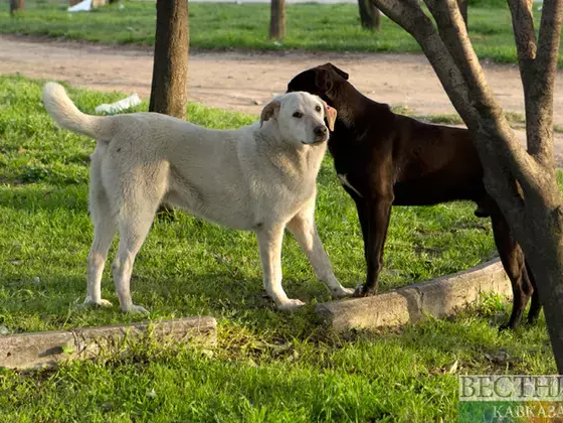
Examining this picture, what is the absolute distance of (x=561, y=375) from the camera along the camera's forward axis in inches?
151

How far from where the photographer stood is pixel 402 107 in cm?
1292

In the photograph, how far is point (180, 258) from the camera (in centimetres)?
625

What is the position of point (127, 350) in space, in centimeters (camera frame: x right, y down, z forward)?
(-79, 71, 455)

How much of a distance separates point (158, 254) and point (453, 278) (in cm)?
210

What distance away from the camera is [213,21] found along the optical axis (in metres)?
24.9

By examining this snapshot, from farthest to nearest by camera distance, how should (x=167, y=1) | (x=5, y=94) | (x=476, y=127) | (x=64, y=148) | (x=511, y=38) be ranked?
(x=511, y=38), (x=5, y=94), (x=64, y=148), (x=167, y=1), (x=476, y=127)

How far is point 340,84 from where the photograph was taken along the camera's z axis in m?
5.51

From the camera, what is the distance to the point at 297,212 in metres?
5.36

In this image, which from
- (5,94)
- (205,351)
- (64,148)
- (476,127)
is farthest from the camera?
(5,94)

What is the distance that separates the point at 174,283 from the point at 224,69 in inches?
457

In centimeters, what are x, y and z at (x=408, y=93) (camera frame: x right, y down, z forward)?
(207, -192, 1444)

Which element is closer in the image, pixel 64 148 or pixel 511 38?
pixel 64 148

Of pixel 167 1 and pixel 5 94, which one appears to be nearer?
pixel 167 1

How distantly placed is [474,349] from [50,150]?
549 cm

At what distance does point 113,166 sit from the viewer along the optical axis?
5.13 meters

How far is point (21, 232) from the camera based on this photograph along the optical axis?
676cm

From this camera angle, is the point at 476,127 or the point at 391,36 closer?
the point at 476,127

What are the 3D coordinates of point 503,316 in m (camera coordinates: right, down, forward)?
(1.41, 0.67, 5.63)

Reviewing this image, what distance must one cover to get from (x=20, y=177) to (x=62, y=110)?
11.4 feet

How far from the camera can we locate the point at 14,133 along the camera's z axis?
9.53 metres

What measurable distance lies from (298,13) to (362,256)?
22.6 m

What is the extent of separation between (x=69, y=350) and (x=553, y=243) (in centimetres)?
238
